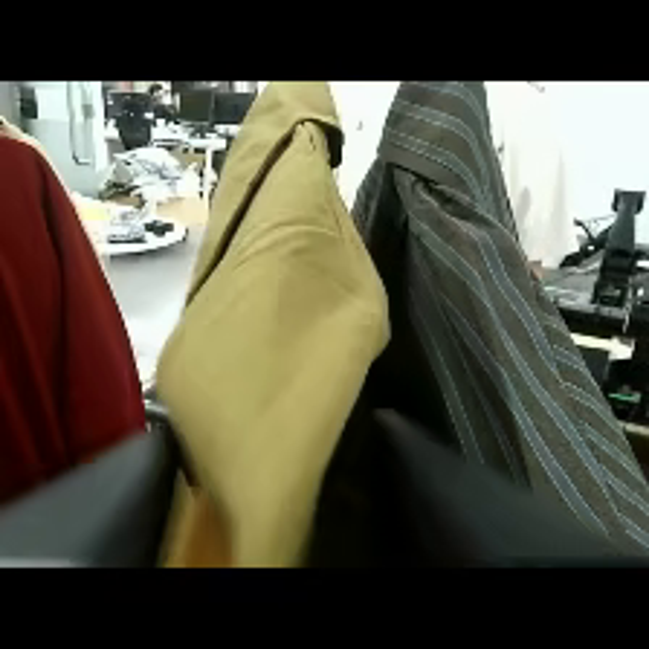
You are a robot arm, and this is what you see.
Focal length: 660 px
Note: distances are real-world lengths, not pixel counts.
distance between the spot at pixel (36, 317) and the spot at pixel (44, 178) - 7 in.
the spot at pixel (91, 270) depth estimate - 34 in.
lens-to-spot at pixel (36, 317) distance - 32 in.
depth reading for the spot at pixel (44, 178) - 32 in.
